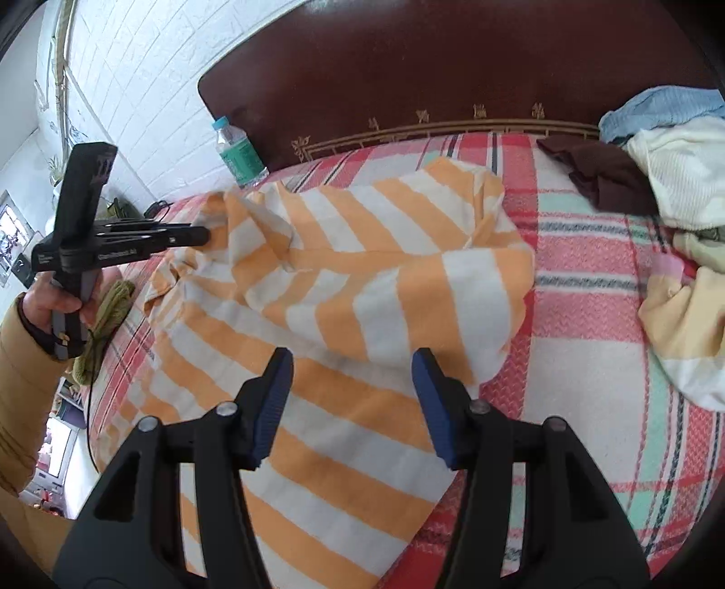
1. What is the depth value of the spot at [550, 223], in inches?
about 6.5 in
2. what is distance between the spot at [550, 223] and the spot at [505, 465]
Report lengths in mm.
about 181 mm
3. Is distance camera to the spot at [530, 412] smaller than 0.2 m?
yes
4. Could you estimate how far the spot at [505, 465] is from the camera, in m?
about 0.051 m
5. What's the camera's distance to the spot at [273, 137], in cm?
about 43.6 cm
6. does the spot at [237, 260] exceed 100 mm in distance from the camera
yes
